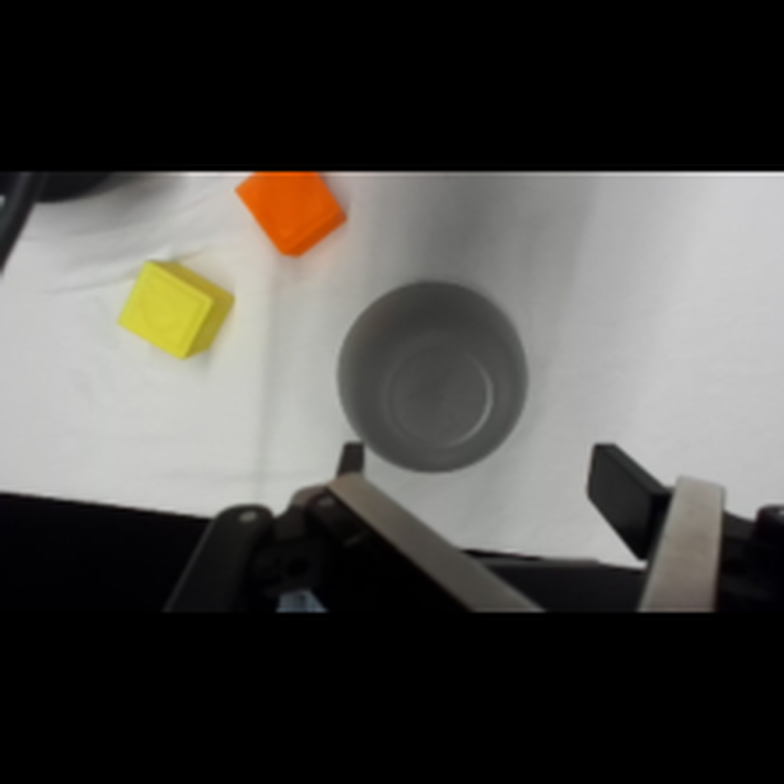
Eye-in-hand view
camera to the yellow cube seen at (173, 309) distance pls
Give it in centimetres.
32.1 cm.
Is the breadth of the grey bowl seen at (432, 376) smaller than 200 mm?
Yes.
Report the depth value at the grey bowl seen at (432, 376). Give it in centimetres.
33.7 cm.
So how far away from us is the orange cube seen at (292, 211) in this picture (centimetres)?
30.4 cm.
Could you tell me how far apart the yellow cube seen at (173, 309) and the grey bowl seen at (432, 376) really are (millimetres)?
205 mm.
